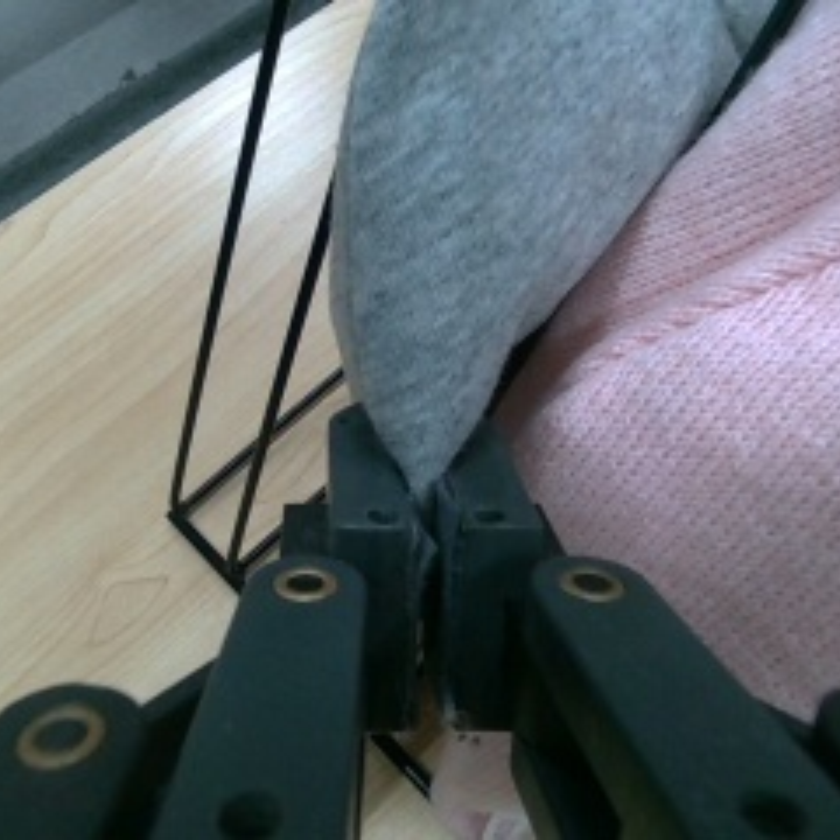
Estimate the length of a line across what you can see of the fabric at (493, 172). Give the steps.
Physical size ≈ 3.6 cm
Opposite edges: (357, 71), (599, 251)
Size in the image = √((599 − 357)² + (251 − 71)²) = 302 px
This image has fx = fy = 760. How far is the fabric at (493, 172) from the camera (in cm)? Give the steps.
Depth = focal length × physical size ÷ size in the image = 760 × 3.6 ÷ 302 = 9.1 cm
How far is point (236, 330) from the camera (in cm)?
29.9
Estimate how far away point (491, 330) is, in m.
0.091
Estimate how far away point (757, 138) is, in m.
0.100
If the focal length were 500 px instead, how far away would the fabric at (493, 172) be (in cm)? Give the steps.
Depth = focal length × physical size ÷ size in the image = 500 × 3.6 ÷ 302 = 6.0 cm
